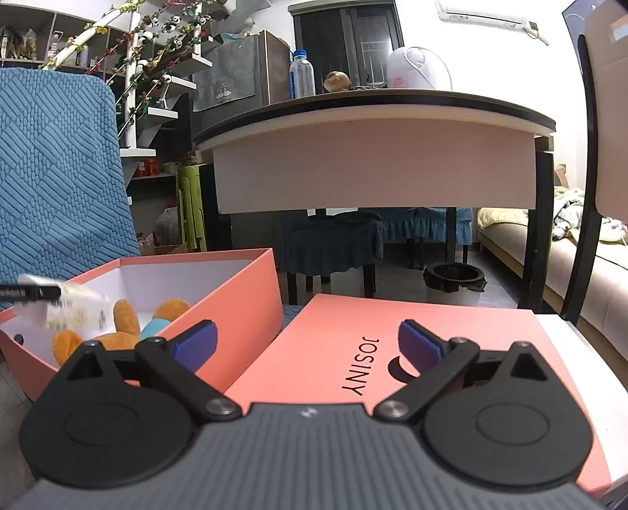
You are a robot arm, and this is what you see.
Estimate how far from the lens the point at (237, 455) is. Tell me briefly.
It's 4.1cm away.
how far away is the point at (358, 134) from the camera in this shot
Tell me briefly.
Its depth is about 47.6cm.
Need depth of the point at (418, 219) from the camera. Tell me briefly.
Somewhere near 172.4cm.
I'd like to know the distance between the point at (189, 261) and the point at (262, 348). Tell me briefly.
That's roughly 18.7cm.
